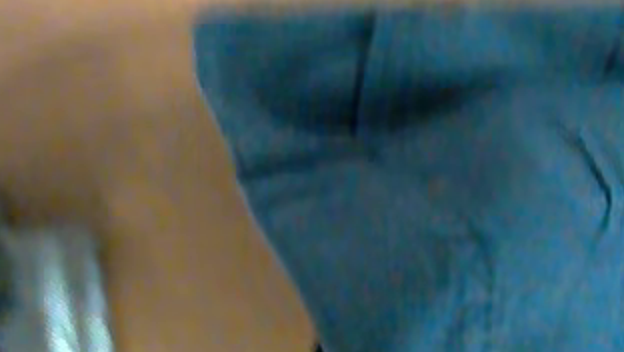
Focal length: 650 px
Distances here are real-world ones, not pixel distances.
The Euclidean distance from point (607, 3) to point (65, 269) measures 34.4 centimetres.
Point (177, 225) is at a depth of 37.0 centimetres.
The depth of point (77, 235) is 35.3 centimetres.
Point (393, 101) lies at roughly 37.2 centimetres from the camera.
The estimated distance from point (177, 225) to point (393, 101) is 14.0 centimetres.
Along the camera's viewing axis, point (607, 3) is 38.5 centimetres out.
